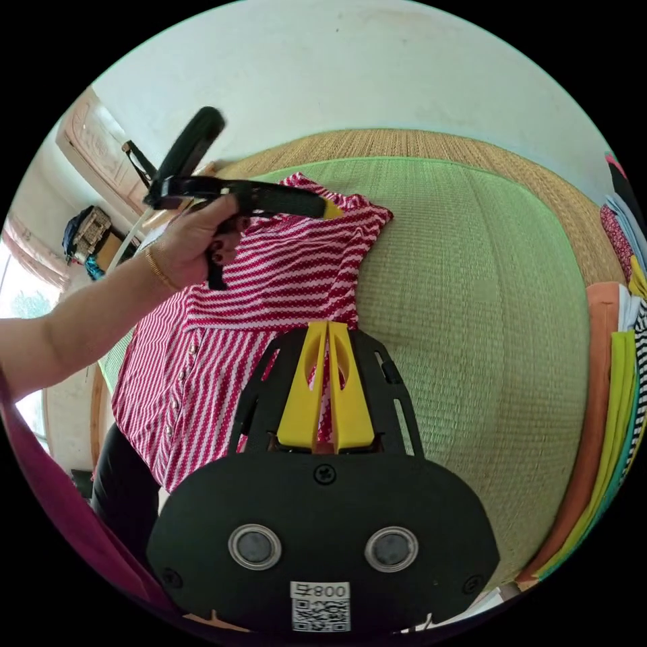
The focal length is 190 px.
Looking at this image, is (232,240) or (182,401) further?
(182,401)

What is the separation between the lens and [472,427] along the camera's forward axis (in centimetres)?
13.4

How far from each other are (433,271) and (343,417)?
0.204 m

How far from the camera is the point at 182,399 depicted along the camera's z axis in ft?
0.725

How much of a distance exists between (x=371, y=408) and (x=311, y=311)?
0.157 meters

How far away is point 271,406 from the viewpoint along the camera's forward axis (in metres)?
0.069

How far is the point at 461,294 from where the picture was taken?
0.587 ft

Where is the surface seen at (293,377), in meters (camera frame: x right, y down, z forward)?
(-0.015, 0.021, 0.082)

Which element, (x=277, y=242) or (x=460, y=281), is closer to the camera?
(x=460, y=281)

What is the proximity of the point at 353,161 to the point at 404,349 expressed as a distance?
1.389 ft

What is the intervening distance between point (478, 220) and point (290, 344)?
1.035 ft

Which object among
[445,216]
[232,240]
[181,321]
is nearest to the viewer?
[232,240]

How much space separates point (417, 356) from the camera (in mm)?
174

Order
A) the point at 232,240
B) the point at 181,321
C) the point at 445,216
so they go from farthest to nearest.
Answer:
the point at 181,321 > the point at 445,216 > the point at 232,240

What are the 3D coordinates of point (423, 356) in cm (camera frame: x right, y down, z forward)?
(9.5, 2.6, 17.2)

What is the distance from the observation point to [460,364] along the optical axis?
0.518 ft

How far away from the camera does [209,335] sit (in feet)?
0.814

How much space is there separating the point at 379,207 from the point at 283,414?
282 mm

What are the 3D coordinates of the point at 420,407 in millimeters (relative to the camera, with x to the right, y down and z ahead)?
(88, 73, 157)

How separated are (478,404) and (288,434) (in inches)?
7.14

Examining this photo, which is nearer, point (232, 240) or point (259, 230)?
point (232, 240)

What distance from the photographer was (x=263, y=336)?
223 mm

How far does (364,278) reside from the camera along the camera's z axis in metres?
0.219
